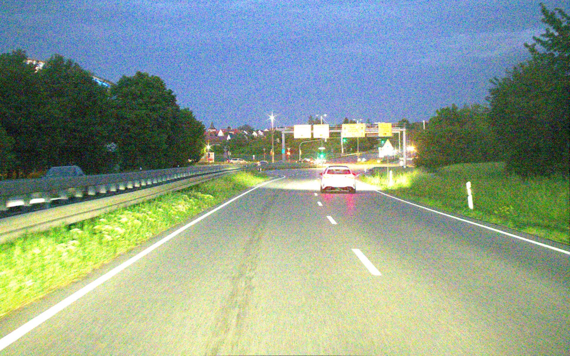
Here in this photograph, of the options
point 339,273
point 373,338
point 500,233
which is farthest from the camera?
point 500,233

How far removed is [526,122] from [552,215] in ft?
88.7

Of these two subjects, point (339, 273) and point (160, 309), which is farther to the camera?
point (339, 273)

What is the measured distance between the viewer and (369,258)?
16111 millimetres

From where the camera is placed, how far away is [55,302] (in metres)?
10.9

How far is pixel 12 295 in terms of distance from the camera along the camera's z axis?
10127 mm

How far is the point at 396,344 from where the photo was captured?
850 cm

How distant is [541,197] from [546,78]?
17863 millimetres

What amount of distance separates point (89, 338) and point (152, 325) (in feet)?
3.17

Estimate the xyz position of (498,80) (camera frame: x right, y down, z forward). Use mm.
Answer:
(12389, -5376, 58599)

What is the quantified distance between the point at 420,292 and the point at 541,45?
3995cm

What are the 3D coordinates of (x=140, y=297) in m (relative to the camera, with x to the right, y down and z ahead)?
(-1.60, 1.37, 11.44)

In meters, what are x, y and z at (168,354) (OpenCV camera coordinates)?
(-0.90, 1.42, 8.06)

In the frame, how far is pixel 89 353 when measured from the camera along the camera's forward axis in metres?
8.05

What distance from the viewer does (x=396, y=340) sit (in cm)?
874

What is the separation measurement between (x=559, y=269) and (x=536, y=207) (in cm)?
1633

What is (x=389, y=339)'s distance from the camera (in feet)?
28.8

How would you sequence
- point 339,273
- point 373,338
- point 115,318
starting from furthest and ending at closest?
point 339,273 → point 115,318 → point 373,338

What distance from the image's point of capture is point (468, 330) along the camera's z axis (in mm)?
9303

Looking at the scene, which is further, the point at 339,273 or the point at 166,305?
the point at 339,273

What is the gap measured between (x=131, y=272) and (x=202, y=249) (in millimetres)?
3672

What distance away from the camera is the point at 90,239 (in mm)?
14934
